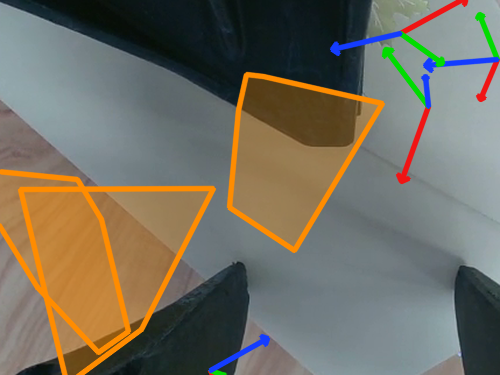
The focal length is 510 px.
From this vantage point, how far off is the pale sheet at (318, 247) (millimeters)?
145 mm.
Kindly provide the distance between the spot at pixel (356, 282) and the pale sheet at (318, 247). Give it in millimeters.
17 mm.
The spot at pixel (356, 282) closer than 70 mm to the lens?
No.
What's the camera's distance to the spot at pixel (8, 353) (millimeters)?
186 mm.
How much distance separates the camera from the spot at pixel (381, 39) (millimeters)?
118 mm.
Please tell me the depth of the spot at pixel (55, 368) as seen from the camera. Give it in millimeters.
79 mm.
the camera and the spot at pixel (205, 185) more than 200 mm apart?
No.
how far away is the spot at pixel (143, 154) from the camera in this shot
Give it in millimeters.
145 mm.
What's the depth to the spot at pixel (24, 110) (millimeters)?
146 mm.
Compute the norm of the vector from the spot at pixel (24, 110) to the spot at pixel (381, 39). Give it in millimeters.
94 mm.
